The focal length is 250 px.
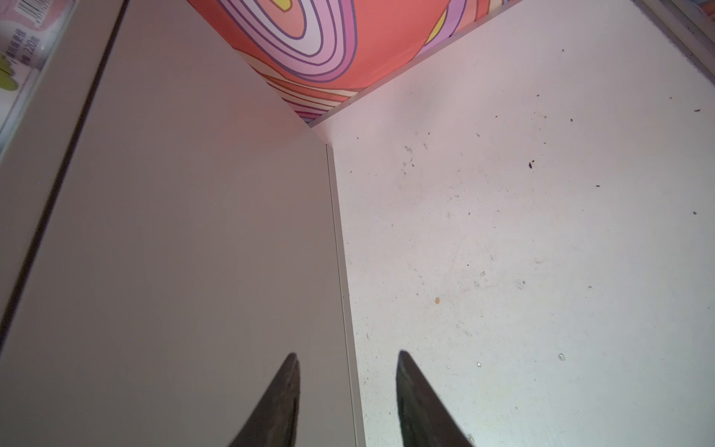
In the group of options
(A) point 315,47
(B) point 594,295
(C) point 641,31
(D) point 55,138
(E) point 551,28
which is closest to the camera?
(D) point 55,138

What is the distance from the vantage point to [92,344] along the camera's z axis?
126 mm

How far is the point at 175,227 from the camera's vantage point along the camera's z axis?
0.184m

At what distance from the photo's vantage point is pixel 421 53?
18.87 inches

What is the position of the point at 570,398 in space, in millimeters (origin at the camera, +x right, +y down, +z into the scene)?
(206, 159, 257)

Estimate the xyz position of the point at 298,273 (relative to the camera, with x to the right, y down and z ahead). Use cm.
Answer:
(-7.5, 5.8, 30.7)

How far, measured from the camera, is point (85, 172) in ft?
0.466

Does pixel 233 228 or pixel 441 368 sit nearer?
pixel 233 228

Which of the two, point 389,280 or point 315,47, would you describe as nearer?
point 389,280

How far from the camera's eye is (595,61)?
33.2 cm

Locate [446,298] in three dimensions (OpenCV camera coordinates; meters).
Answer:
(0.113, 0.090, 0.332)

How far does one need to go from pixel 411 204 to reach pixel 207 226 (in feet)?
0.921

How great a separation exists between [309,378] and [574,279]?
303 mm

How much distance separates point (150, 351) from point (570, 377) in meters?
0.364

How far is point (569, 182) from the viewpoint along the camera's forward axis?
12.14 inches

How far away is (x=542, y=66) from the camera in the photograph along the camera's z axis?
36.0 centimetres

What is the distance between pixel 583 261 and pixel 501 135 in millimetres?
175

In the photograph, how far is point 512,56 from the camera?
38.5 cm

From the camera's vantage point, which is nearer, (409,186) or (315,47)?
(409,186)

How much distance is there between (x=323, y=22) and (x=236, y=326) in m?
0.455

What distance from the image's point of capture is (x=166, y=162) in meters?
0.190

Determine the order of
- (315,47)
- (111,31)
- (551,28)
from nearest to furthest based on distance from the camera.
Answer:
(111,31) < (551,28) < (315,47)

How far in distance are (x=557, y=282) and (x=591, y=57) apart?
0.271 m
